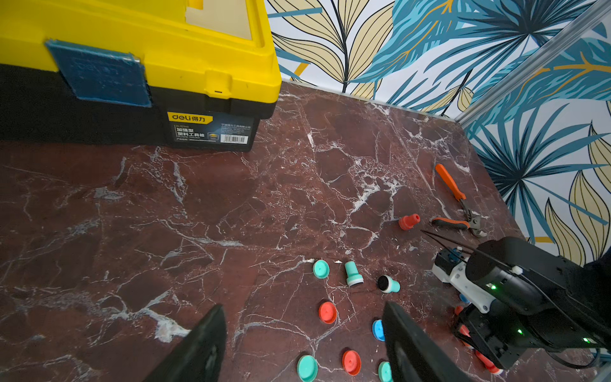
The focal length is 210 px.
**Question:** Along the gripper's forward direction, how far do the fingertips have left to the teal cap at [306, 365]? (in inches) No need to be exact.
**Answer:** 4 inches more.

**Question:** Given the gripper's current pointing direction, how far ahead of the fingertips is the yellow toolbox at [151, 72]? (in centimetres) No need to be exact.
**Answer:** The yellow toolbox at [151, 72] is 18 centimetres ahead.

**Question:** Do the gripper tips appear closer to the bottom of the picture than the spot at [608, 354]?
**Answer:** No.

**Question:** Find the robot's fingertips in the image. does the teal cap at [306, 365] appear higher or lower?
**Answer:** The teal cap at [306, 365] is lower in the image.

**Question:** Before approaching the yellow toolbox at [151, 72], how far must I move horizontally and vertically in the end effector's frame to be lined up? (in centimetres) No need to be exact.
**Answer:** You'd move 16 centimetres to the left and 9 centimetres up.

